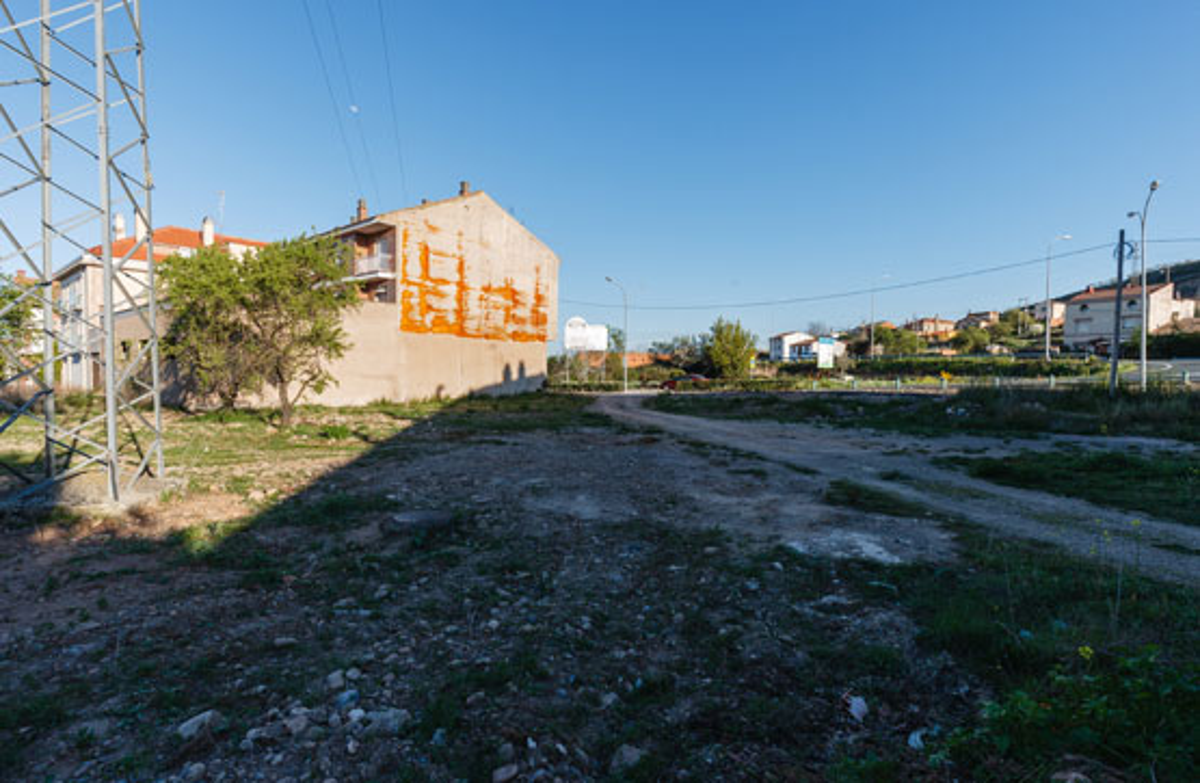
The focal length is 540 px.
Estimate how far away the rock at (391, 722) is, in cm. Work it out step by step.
Edge pixels: (367, 717), (411, 717)
Physical size ≈ 24.6 cm
Size in pixels = 411 - 367 = 44 px
Depth = focal length × physical size / size in pixels = 540 × 24.6 / 44 = 301.9 cm
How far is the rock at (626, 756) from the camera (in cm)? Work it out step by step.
Edge pixels: (609, 767), (646, 751)
Physical size ≈ 20.6 cm
Size in pixels = √((646 - 609)² + (767 - 751)²) = 40 px
Depth = focal length × physical size / size in pixels = 540 × 20.6 / 40 = 278.1 cm
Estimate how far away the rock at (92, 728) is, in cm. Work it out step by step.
Edge pixels: (76, 730), (112, 727)
Physical size ≈ 19.6 cm
Size in pixels = √((112 - 76)² + (730 - 727)²) = 36 px
Depth = focal length × physical size / size in pixels = 540 × 19.6 / 36 = 294.0 cm
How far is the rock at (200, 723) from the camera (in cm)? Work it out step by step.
Edge pixels: (178, 737), (222, 714)
Physical size ≈ 26.7 cm
Size in pixels = √((222 - 178)² + (737 - 714)²) = 50 px
Depth = focal length × physical size / size in pixels = 540 × 26.7 / 50 = 288.4 cm
